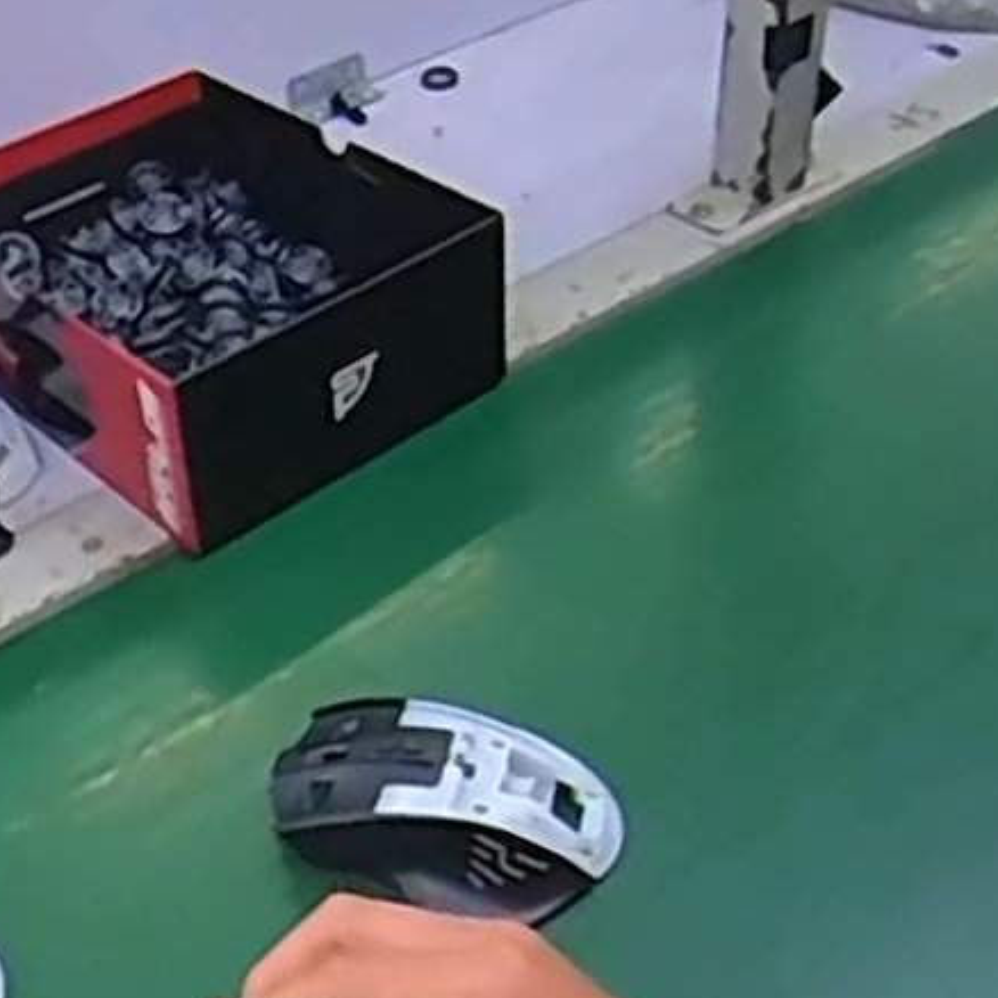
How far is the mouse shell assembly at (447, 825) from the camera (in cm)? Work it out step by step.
Edges: (274, 763), (619, 857)
Real span ≈ 12.1 cm
Span in the image = √((619 - 274)² + (857 - 763)²) = 358 px
Focal length ≈ 1600 px
Depth = focal length · real span / span in the image = 1600 · 12.1 / 358 = 54.1 cm
